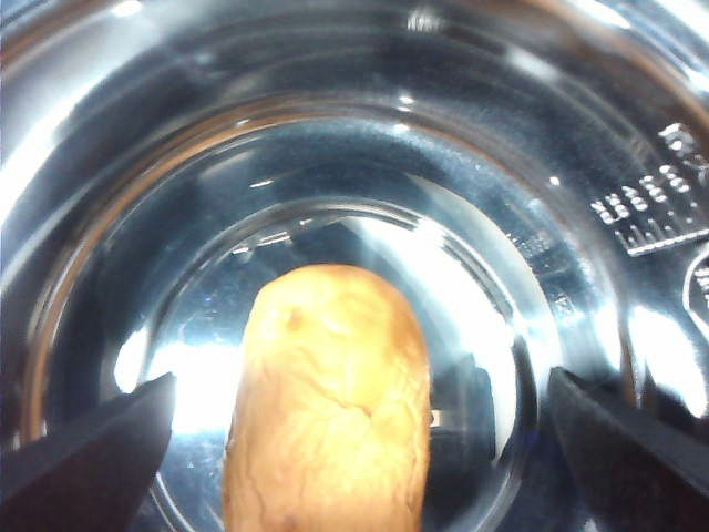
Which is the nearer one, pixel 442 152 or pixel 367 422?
pixel 367 422

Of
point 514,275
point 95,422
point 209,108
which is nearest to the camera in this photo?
point 95,422

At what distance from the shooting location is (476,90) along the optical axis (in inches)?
4.75

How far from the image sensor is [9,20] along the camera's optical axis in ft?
0.291

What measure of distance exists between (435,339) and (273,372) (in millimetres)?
63

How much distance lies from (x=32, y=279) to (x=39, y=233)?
1.4 centimetres

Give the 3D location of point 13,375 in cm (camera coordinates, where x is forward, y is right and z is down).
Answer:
(13.3, -9.3, 2.9)

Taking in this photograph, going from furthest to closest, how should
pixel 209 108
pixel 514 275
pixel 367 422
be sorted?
1. pixel 514 275
2. pixel 209 108
3. pixel 367 422

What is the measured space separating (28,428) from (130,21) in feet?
0.361

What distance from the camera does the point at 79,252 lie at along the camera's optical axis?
5.49 inches

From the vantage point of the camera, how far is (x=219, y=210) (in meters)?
0.162

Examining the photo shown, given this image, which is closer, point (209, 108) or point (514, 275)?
point (209, 108)

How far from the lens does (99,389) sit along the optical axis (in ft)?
0.508

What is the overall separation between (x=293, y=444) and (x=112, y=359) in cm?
7.9

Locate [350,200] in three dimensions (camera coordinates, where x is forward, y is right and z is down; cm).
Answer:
(16.7, -0.5, -2.2)

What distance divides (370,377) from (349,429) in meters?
0.012

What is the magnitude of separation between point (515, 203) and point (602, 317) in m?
0.038

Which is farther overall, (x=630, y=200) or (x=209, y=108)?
(x=209, y=108)

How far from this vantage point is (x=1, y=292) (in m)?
0.122

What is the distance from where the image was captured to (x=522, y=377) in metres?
0.158

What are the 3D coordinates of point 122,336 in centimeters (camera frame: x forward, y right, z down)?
(16.0, -7.7, 2.3)

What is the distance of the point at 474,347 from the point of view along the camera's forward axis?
0.526 feet

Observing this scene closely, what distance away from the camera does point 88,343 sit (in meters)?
0.151
